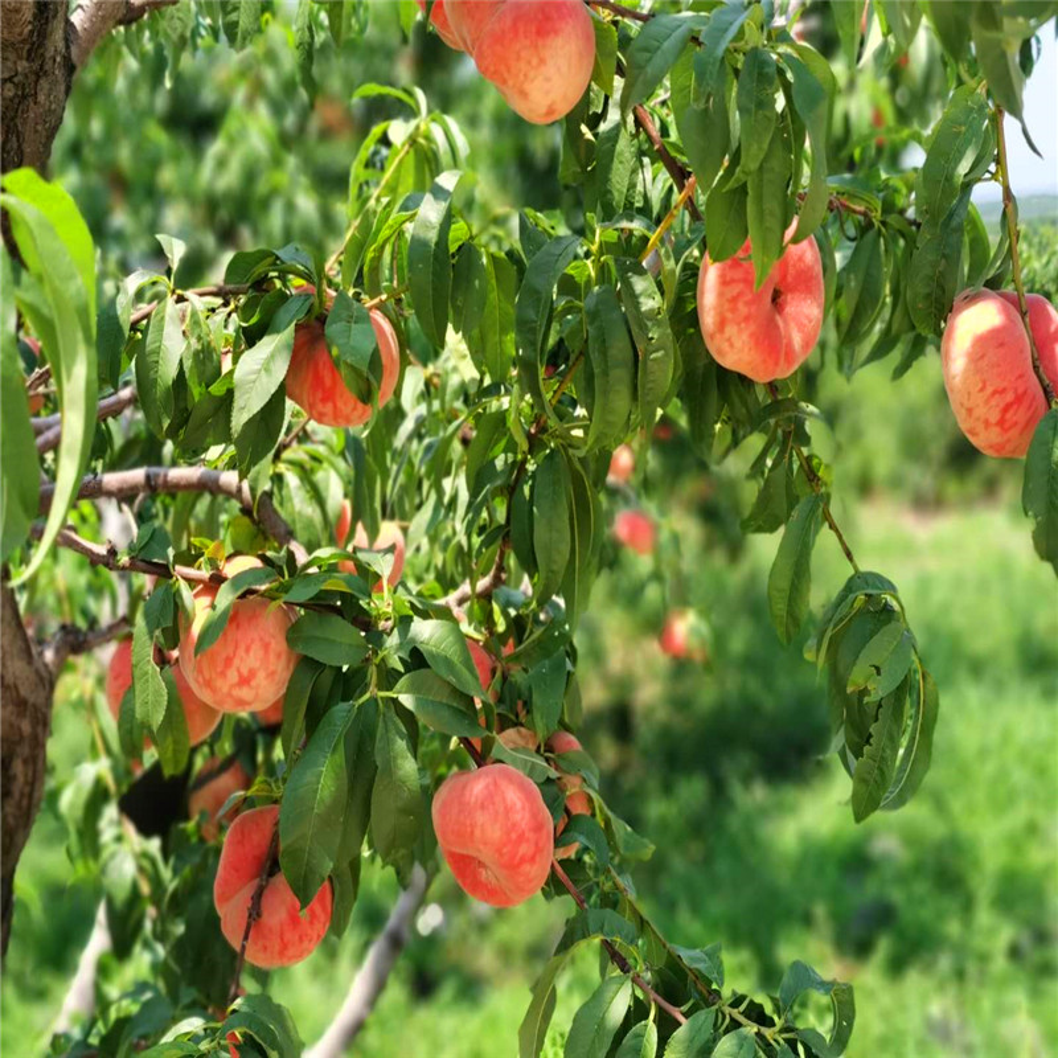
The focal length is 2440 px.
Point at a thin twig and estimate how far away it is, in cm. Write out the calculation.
Position in the image: (254, 910)
Opposite edges: (229, 1005), (278, 816)
Span in the image = sqrt((278 - 229)**2 + (1005 - 816)**2) = 195 px
Physical span ~ 9.9 cm
Depth = focal length * physical span / span in the image = 2440 * 9.9 / 195 = 123.9 cm
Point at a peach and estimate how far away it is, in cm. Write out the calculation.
Position in the image: (275, 899)
Opposite edges: (234, 821), (291, 964)
Span in the image = sqrt((291 - 234)**2 + (964 - 821)**2) = 154 px
Physical span ~ 7.9 cm
Depth = focal length * physical span / span in the image = 2440 * 7.9 / 154 = 125.2 cm
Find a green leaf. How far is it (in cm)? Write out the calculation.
Position in the image: (314, 806)
Opposite edges: (300, 903), (337, 705)
Span in the image = sqrt((337 - 300)**2 + (903 - 705)**2) = 201 px
Physical span ~ 9.2 cm
Depth = focal length * physical span / span in the image = 2440 * 9.2 / 201 = 111.7 cm
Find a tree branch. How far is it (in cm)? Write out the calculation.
Position in the image: (185, 483)
Opposite edges: (42, 486), (288, 525)
Span in the image = sqrt((288 - 42)**2 + (525 - 486)**2) = 249 px
Physical span ~ 13.8 cm
Depth = focal length * physical span / span in the image = 2440 * 13.8 / 249 = 135.2 cm
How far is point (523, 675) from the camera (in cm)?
128.7
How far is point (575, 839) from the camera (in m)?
1.219
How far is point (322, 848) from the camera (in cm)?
111.9
